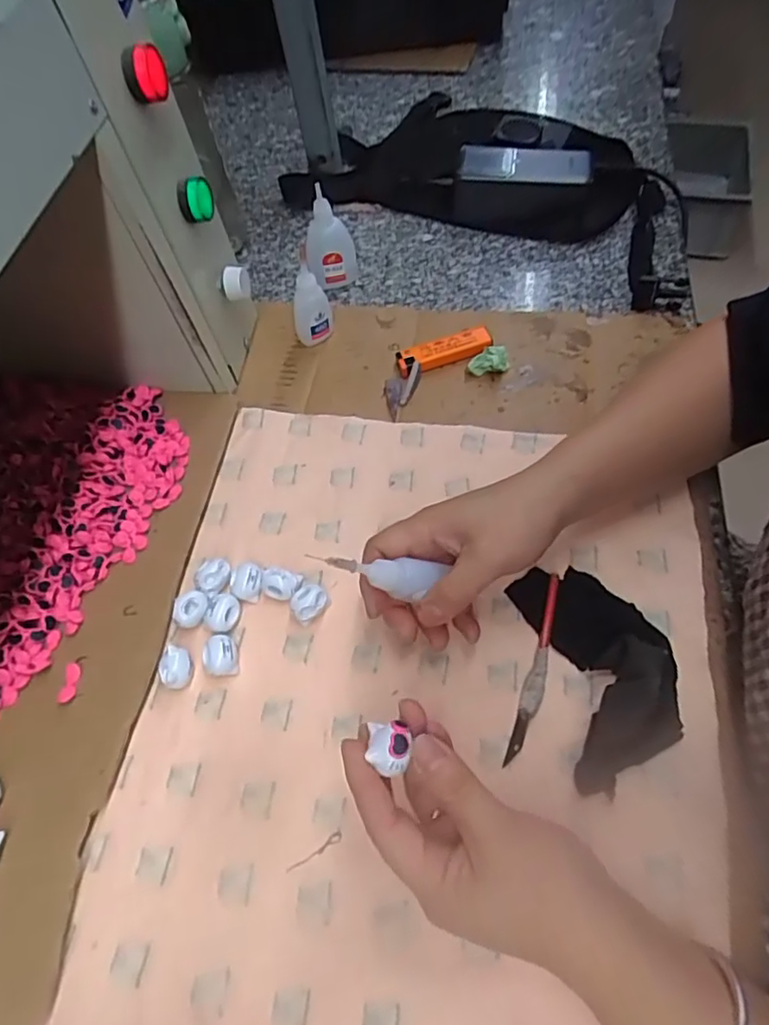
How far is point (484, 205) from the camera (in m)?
0.574
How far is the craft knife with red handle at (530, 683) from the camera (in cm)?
36.2
